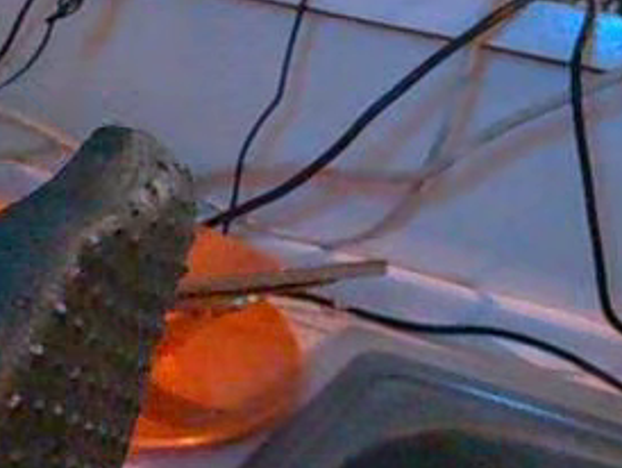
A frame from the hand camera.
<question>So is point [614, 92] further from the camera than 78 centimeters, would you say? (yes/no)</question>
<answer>No.</answer>
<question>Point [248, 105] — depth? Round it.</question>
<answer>About 62 centimeters.</answer>
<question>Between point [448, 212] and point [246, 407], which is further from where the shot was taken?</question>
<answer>Probably point [448, 212].</answer>
